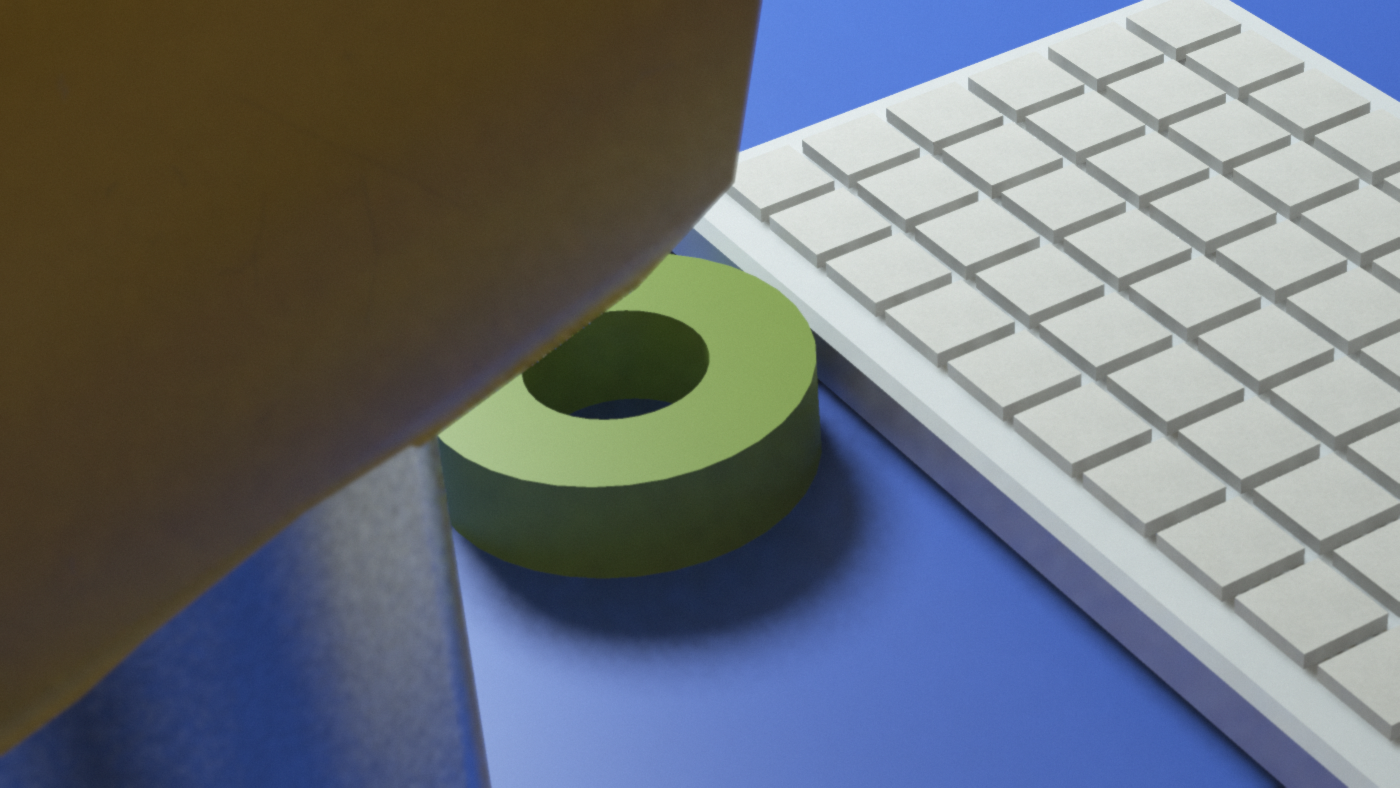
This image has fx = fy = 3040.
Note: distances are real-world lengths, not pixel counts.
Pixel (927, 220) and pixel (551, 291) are thirty centimetres apart.
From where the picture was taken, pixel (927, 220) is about fifty-five centimetres away.
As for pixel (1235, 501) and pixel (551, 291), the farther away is pixel (1235, 501).
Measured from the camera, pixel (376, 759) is twenty-seven centimetres away.
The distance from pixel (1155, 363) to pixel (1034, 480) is three centimetres.
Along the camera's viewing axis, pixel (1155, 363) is fifty-one centimetres out.
